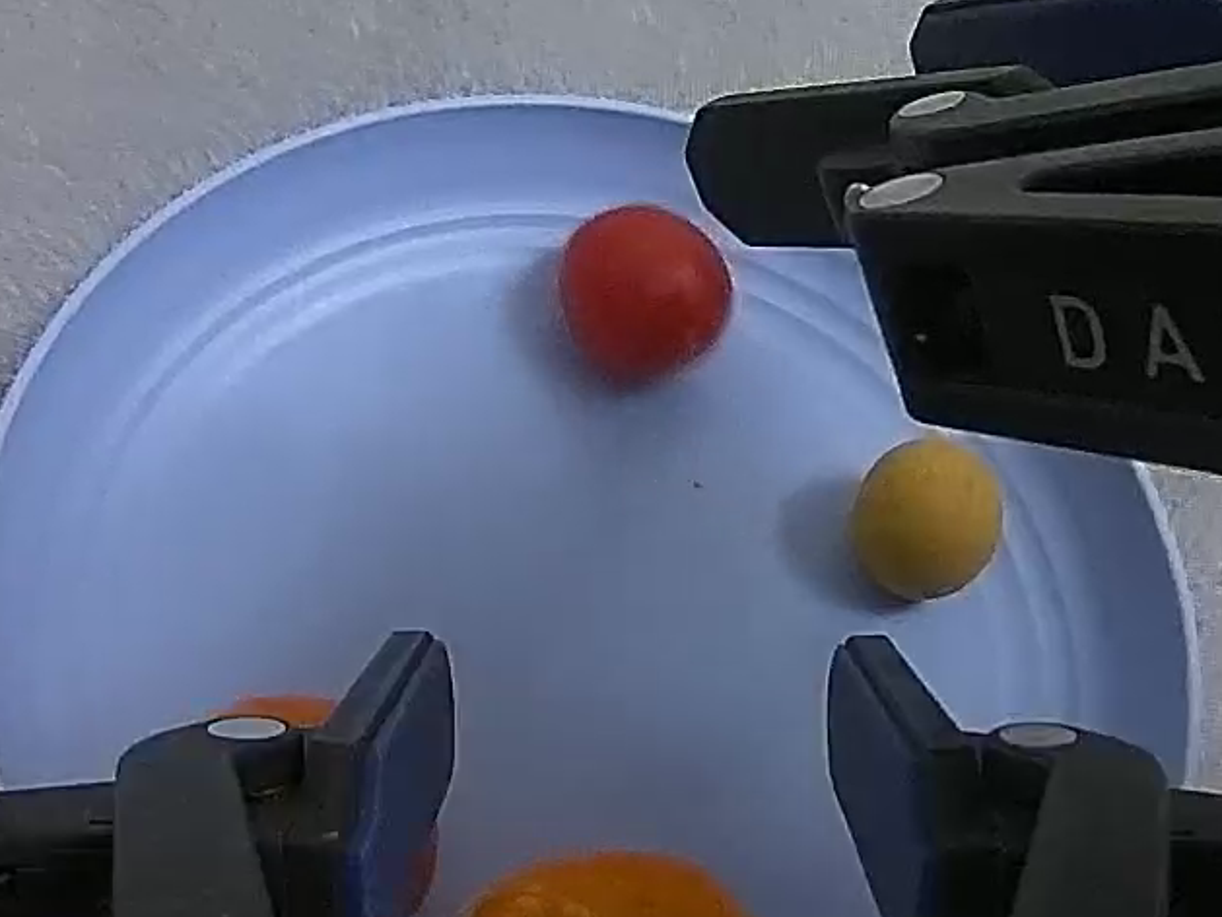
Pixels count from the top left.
<question>To get to the blue plate located at 304,426 in this view, which way must the small yellow-green fruit located at 931,506 slide, left or right?</question>
<answer>left</answer>
<question>The red tomato located at 640,276: which way does the blue plate located at 304,426 have to move to get there, right or left?</question>
<answer>right</answer>
<question>To land on the red tomato located at 640,276, should the small yellow-green fruit located at 931,506 move up or down on screen?</question>
<answer>up</answer>
<question>with the red tomato located at 640,276 as reference, is the blue plate located at 304,426 up or down in the image</question>
<answer>down</answer>
<question>Does the red tomato located at 640,276 measure wider than 2 centimeters? (Y/N)</question>
<answer>Y</answer>
